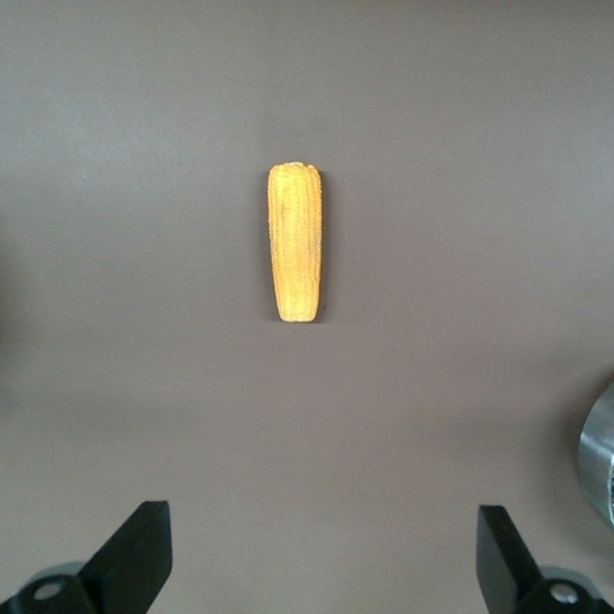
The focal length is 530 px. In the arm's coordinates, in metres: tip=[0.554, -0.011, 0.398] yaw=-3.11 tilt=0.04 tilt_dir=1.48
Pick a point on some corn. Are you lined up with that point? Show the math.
Corn: pixel (295, 181)
Going straight down, the gripper lands at: (351, 322)
Error right in the image ≈ -0.050 m
Error up in the image ≈ 0.142 m
Image right, in the arm's axes = (cos(yaw), sin(yaw)) = (cos(-3.11), sin(-3.11)) = (-1.000, -0.032)
Image up, in the arm's axes = (-sin(yaw), cos(yaw)) = (0.032, -1.000)
Move = error right · image right + error up · image up = -0.050 · (-1.000, -0.032) + 0.142 · (0.032, -1.000) = (0.055, -0.140) m
Goal = tip + move = (0.554, -0.011) + (0.055, -0.140) = (0.609, -0.151) m
Length of the move = √(0.055² + (-0.140)²) = 0.150 m
Lined up (within 0.02 m)? 0.150 ≥ 0.02, so no
